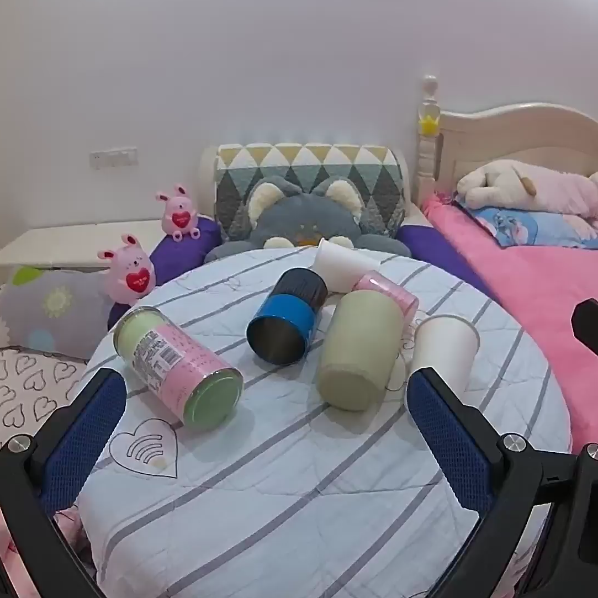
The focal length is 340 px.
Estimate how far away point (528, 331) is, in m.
0.578
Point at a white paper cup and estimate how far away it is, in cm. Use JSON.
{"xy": [337, 264], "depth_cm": 43.3}
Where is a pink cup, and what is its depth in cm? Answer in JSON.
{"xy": [371, 281], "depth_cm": 37.3}
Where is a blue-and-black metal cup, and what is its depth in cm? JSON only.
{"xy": [282, 327], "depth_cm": 33.3}
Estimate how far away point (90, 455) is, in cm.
7.8
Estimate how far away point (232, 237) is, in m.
1.144
